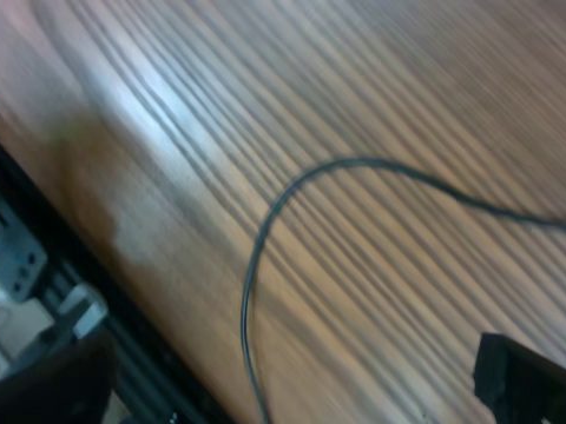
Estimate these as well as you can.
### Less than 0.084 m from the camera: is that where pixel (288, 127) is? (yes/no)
no

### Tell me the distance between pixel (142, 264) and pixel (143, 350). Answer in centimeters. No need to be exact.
It's about 6 cm.

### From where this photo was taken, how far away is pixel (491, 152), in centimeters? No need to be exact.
I'd say 15 cm.

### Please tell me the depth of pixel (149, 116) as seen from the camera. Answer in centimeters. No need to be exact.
22 cm from the camera.

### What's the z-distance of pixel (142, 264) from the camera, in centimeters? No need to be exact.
Looks like 26 cm.

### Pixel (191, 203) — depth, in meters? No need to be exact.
Roughly 0.23 m from the viewpoint.

